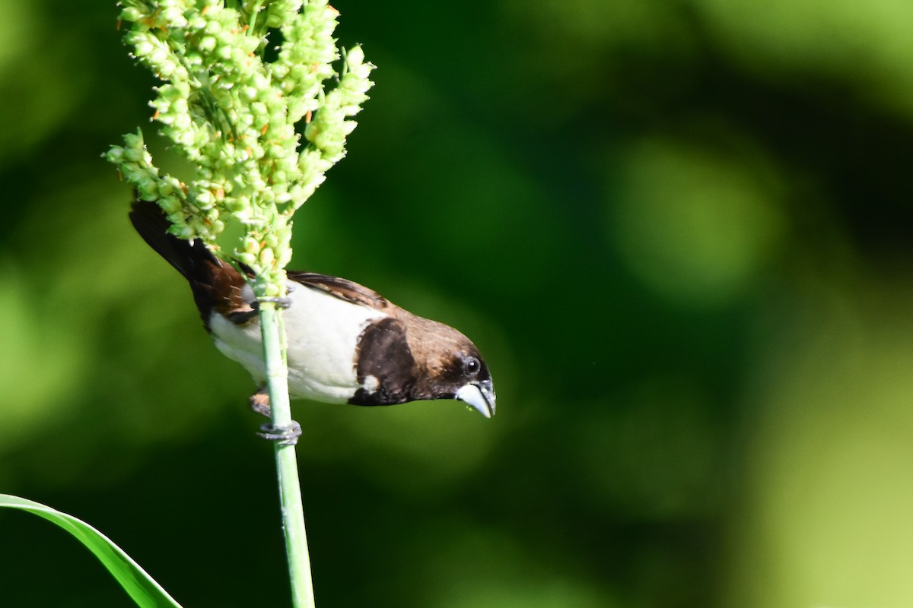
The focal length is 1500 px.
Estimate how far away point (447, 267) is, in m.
0.498
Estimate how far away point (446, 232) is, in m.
0.498
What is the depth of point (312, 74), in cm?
26.2
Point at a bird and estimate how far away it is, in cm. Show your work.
Pixel: (326, 334)
Edges: (132, 222), (493, 402)
Size in the image = √((493 − 132)² + (402 − 222)²) = 403 px
True size ≈ 11.0 cm
Depth = focal length × true size ÷ size in the image = 1500 × 11.0 ÷ 403 = 40.9 cm
